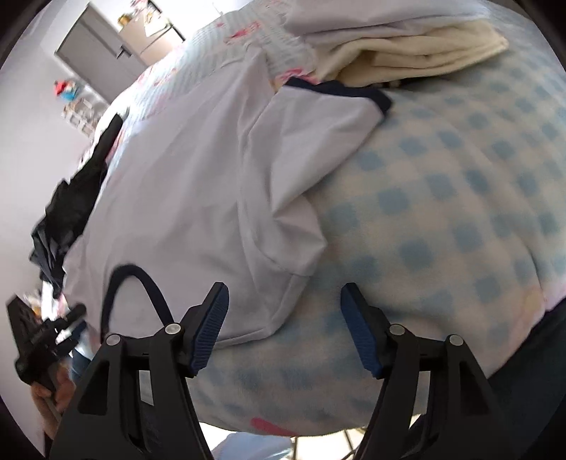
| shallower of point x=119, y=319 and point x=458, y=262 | point x=458, y=262 |
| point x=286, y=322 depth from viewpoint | 11 centimeters |
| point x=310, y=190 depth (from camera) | 13 centimeters |
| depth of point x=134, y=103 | 64 centimeters |
